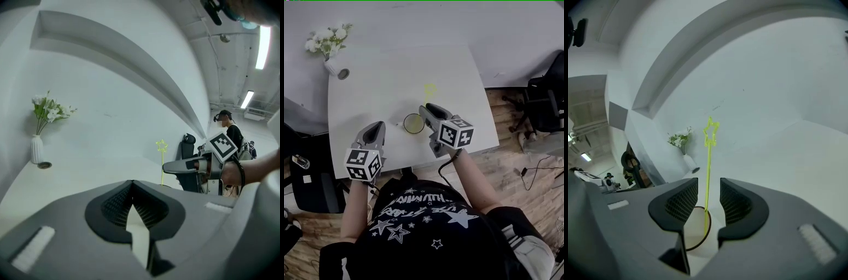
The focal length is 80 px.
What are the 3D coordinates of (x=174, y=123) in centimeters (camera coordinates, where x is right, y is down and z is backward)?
(45.9, -22.2, -106.7)

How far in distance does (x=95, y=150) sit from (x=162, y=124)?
0.700 m

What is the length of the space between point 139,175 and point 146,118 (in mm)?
468

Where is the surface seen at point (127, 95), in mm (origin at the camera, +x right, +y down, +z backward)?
(-85, -312, -528)

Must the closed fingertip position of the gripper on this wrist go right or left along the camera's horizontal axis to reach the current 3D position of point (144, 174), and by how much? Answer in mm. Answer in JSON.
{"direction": "right", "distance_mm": 32}

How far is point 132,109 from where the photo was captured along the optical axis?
0.584 metres

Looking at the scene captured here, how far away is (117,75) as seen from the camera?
444mm

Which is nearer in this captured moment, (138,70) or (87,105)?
(87,105)

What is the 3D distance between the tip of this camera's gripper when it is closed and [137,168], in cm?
41.3

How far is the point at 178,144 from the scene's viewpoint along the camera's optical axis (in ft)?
4.384

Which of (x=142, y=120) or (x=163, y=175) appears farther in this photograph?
(x=142, y=120)

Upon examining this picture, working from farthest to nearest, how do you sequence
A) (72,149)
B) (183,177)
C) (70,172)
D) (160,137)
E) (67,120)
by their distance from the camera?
1. (160,137)
2. (72,149)
3. (67,120)
4. (70,172)
5. (183,177)

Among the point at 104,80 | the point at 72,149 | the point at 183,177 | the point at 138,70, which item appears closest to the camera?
the point at 183,177

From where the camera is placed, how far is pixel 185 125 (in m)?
1.385

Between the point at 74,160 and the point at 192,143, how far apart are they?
1718mm

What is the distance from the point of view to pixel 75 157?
37.4cm

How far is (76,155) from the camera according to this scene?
1.246 ft

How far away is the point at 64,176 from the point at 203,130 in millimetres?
3067

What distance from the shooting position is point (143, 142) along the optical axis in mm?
738

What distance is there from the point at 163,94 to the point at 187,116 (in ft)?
2.832

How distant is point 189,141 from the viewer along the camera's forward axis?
4.510 ft

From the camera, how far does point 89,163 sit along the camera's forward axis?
1.308ft

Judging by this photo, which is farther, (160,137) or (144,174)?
(160,137)

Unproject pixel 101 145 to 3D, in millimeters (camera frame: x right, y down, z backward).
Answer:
(-238, 36, -477)

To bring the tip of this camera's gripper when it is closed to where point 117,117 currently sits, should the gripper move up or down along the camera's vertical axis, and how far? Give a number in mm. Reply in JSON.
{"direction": "up", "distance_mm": 200}

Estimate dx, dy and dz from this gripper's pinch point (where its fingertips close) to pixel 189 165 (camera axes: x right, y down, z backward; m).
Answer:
(0.126, 0.009, -0.076)

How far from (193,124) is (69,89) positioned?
7.400ft
